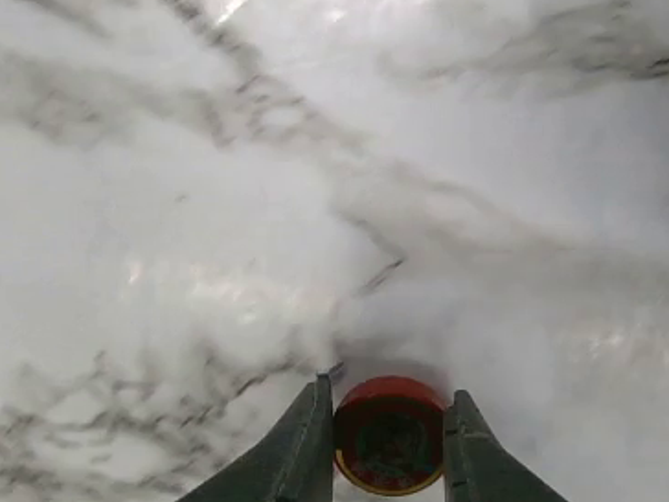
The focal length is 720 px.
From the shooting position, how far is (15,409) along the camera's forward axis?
0.563ft

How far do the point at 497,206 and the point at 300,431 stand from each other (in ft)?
0.197

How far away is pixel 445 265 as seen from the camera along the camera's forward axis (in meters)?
0.146

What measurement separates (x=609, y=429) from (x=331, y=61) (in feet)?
0.314

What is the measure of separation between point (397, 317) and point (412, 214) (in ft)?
0.072

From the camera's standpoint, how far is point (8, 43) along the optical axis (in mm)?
151

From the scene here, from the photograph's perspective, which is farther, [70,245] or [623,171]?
[70,245]

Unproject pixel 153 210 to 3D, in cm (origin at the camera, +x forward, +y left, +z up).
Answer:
(15.4, 3.6, 0.8)

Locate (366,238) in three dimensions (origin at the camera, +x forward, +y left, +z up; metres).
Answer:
(0.148, -0.007, 0.003)

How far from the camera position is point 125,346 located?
6.42 inches

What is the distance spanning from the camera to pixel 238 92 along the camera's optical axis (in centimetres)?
14.5

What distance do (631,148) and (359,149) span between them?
5.3cm

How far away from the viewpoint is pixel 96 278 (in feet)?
0.525

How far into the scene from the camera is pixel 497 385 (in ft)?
0.494

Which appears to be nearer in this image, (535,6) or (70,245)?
(535,6)

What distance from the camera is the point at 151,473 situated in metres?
0.170

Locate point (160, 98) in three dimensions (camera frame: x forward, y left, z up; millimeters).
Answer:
(148, 33, 29)

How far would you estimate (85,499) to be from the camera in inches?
6.89

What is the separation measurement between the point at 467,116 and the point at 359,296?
43mm
